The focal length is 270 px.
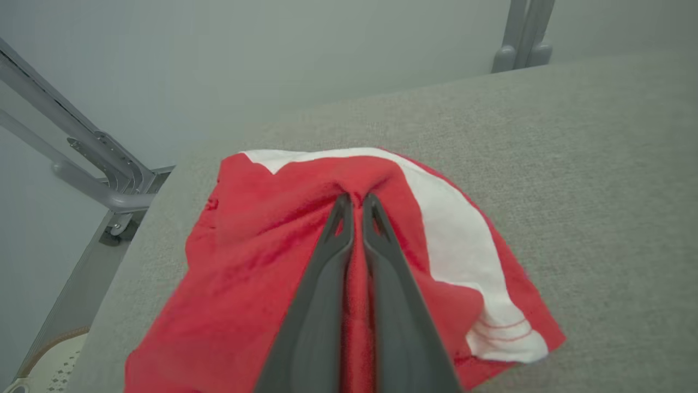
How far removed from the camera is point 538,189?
177mm

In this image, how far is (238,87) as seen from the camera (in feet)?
1.955

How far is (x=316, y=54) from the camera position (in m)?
0.542

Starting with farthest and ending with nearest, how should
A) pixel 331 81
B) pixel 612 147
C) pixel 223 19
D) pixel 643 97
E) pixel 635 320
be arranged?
pixel 331 81, pixel 223 19, pixel 643 97, pixel 612 147, pixel 635 320

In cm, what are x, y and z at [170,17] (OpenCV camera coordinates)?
(-32.7, -31.5, 47.9)

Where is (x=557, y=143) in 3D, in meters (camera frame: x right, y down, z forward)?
(0.157, -0.033, 0.197)

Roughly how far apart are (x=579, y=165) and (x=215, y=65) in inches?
24.57

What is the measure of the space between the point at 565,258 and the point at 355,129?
0.190 meters

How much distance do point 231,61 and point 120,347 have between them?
529 mm

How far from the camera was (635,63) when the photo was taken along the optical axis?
0.804ft

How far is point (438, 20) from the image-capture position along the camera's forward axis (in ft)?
1.623

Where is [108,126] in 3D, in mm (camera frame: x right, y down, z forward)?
(-621, -157, 670)

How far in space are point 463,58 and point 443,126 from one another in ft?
1.354

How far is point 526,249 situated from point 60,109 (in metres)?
0.942

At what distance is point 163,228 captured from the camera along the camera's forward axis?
25.1cm

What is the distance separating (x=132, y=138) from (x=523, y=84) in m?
0.874

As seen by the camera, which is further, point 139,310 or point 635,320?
point 139,310

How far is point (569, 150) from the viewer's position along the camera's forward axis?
191 millimetres

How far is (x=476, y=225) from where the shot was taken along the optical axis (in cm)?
13.0

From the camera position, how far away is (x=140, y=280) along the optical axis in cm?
22.0

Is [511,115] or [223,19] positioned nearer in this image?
[511,115]

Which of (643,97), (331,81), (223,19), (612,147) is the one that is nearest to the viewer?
(612,147)
